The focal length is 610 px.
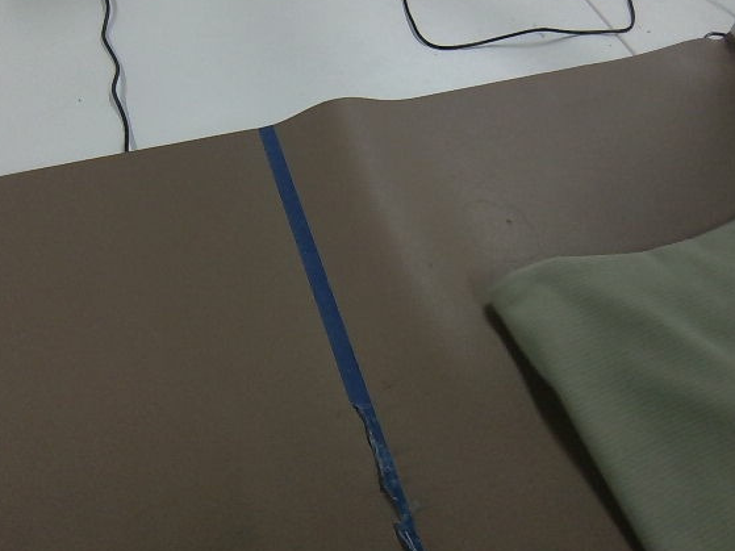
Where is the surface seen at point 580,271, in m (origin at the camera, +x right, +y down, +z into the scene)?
(0.121, -0.002, 0.348)

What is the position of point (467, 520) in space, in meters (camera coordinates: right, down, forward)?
(0.045, 0.109, 0.272)

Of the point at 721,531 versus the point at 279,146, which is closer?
the point at 721,531

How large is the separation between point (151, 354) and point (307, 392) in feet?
0.27

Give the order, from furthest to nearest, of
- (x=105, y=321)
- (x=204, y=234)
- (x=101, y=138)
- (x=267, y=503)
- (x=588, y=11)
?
(x=588, y=11) → (x=101, y=138) → (x=204, y=234) → (x=105, y=321) → (x=267, y=503)

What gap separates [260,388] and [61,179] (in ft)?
0.61

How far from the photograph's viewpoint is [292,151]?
38.7 cm

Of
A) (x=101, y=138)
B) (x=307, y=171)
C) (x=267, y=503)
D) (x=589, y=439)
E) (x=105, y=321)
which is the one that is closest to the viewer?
(x=267, y=503)

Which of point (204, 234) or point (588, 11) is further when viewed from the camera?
point (588, 11)

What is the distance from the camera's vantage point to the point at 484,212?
369 mm

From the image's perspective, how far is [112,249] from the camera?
1.122 ft

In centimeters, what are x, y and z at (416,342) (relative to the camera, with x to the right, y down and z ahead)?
(2.5, 3.5, 31.9)

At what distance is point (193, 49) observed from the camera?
59.8 cm

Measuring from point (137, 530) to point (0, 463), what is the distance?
7.2 centimetres

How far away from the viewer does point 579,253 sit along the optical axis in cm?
35.5

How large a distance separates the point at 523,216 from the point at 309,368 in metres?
0.16

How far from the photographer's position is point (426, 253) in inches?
13.78

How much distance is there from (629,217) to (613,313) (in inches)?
2.85

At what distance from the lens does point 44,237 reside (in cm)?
34.4

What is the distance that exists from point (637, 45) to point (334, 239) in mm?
474

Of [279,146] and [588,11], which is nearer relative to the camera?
[279,146]

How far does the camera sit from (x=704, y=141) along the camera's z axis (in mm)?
412

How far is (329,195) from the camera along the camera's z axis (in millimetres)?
370
